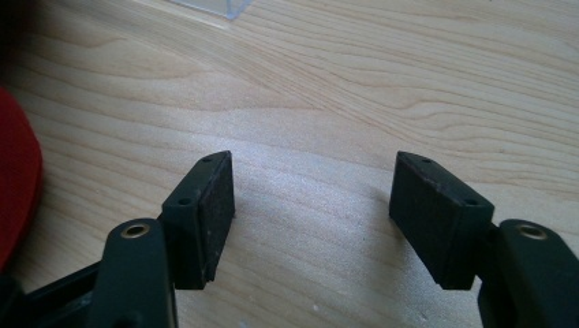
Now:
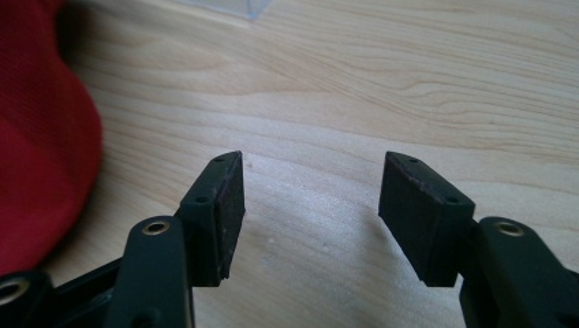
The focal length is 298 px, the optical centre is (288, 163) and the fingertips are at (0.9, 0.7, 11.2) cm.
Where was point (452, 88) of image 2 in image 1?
[458, 108]
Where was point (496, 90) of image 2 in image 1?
[505, 113]
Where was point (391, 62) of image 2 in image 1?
[389, 76]
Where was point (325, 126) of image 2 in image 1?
[316, 152]
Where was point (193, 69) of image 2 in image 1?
[161, 77]
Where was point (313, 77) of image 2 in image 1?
[302, 91]
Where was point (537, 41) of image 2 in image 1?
[546, 57]
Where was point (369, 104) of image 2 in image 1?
[365, 126]
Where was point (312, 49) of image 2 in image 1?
[300, 58]
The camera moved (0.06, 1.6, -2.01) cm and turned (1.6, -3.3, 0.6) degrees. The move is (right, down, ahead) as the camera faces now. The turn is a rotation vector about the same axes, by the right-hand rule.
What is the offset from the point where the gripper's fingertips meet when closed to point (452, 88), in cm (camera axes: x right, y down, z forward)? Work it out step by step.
Match in image 1: (458, 108)
Lens distortion: small
Corrected for the turn = (458, 108) rotated by (-1.6, 3.3, -0.6) degrees = (480, 113)
Shift in x = 480 - 452 = 28 px
Pixels from centre = 480 - 288 = 192 px
Depth = (focal length * move right - pixels from centre * move ahead) / shift = (298 * 0.06 - 192 * (-2.01)) / 28 = (17.88 - (-385.92)) / 28 = 403.8 / 28 = 14.4 cm
Right of the camera = (x - centre x) * depth / focal length = (452 - 288) * 14.4 / 298 = 7.9 cm
Down from the camera = (y - centre y) * depth / focal length = (88 - 163) * 14.4 / 298 = -3.6 cm
From the fingertips = (right, down, depth) - fingertips = (7.9, -3.6, 14.4) - (0.9, 0.7, 11.2) = (7.0, -4.3, 3.2) cm
If I closed now, would that point be between the fingertips? no
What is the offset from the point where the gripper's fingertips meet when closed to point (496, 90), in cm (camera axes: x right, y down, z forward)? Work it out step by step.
Match in image 1: (505, 113)
Lens distortion: small
Corrected for the turn = (505, 113) rotated by (-1.6, 3.3, -0.6) degrees = (531, 117)
Shift in x = 531 - 496 = 35 px
Pixels from centre = 531 - 288 = 243 px
Depth = (focal length * move right - pixels from centre * move ahead) / shift = (298 * 0.06 - 243 * (-2.01)) / 35 = (17.88 - (-488.43)) / 35 = 506.31 / 35 = 14.5 cm
Right of the camera = (x - centre x) * depth / focal length = (496 - 288) * 14.5 / 298 = 10.1 cm
Down from the camera = (y - centre y) * depth / focal length = (90 - 163) * 14.5 / 298 = -3.6 cm
From the fingertips = (right, down, depth) - fingertips = (10.1, -3.6, 14.5) - (0.9, 0.7, 11.2) = (9.2, -4.3, 3.3) cm
If I closed now, would that point be between the fingertips? no
